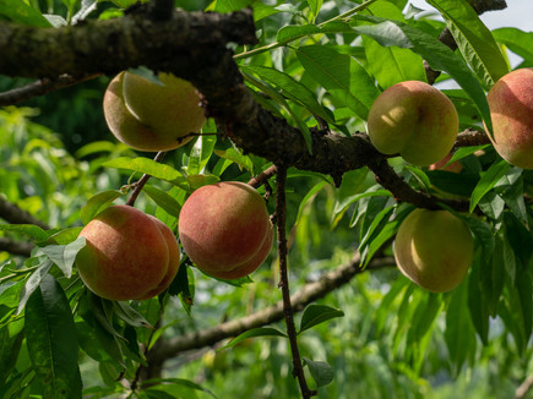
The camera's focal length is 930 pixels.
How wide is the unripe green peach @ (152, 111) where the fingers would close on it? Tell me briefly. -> Looks like 6.8cm.
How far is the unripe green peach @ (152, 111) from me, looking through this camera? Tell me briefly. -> Close to 60.4cm.
